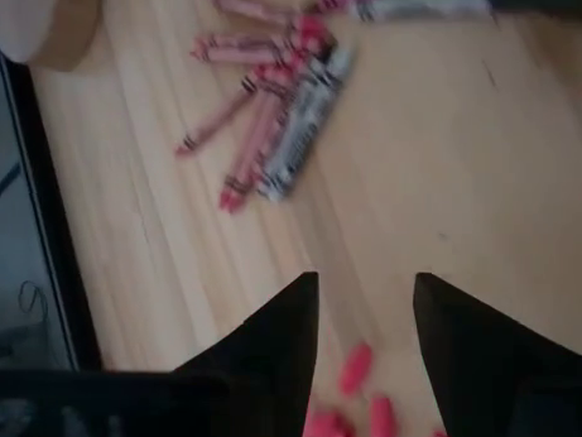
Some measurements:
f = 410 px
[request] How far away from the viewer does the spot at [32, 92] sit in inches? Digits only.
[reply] 16.6
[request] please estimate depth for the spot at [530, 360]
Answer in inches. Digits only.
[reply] 2.3
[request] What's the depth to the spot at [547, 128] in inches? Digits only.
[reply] 5.9
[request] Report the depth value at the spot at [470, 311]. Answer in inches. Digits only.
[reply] 3.0
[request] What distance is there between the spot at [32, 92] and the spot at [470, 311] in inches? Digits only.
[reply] 18.5
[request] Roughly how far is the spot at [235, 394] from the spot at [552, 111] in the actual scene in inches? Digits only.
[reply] 6.4
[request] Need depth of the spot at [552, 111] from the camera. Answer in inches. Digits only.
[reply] 5.8
